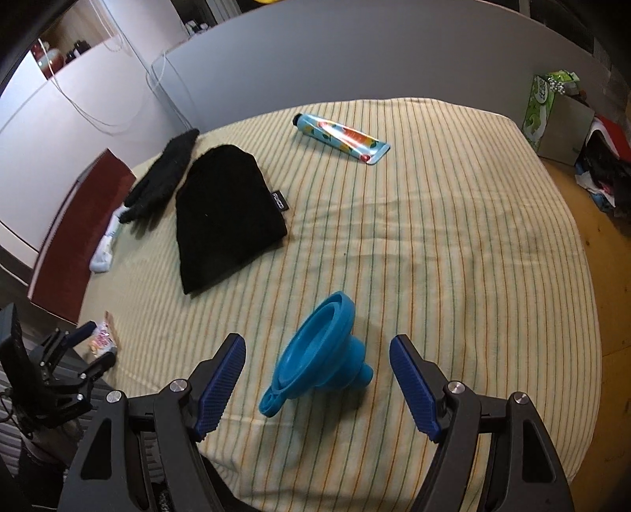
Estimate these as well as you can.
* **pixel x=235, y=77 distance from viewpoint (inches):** 19.6
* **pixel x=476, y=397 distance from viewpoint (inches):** 2.4
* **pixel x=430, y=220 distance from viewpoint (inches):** 6.4
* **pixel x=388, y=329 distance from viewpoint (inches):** 5.5
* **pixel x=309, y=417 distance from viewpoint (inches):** 5.0
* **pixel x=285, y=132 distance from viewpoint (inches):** 10.1
